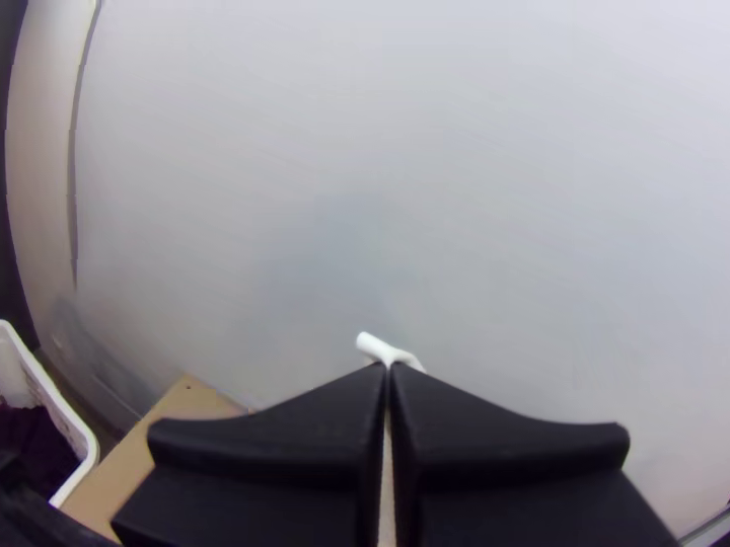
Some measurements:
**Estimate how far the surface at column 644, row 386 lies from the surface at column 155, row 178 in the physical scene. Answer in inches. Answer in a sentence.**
The surface at column 155, row 178 and the surface at column 644, row 386 are 29.7 inches apart.

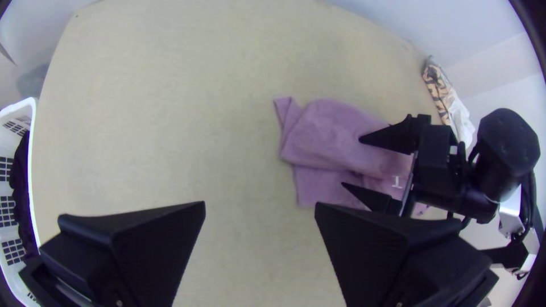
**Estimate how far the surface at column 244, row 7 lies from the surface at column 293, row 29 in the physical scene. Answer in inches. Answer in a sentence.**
The surface at column 293, row 29 and the surface at column 244, row 7 are 4.0 inches apart.

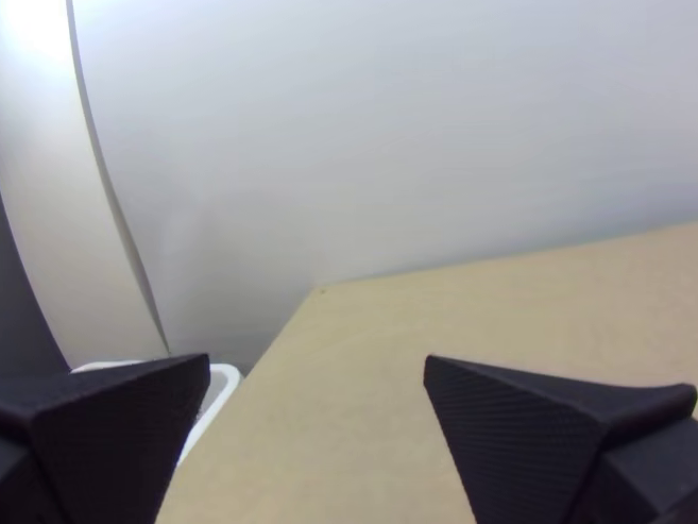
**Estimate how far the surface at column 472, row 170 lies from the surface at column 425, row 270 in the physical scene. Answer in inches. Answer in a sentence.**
The surface at column 425, row 270 and the surface at column 472, row 170 are 6.7 inches apart.

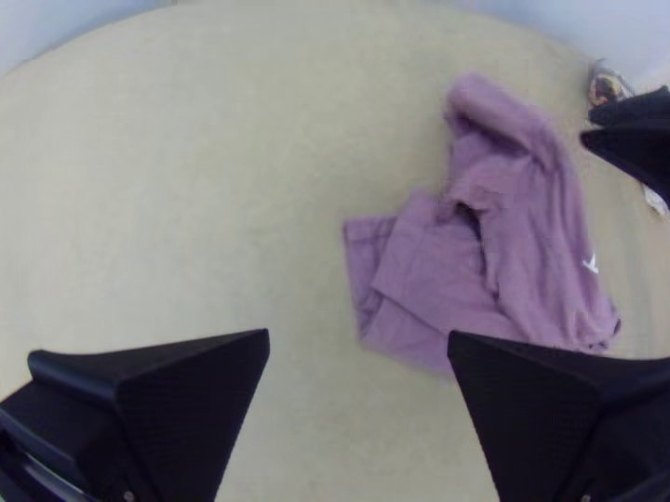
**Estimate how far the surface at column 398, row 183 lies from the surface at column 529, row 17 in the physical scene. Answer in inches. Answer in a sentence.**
The surface at column 529, row 17 and the surface at column 398, row 183 are 18.6 inches apart.

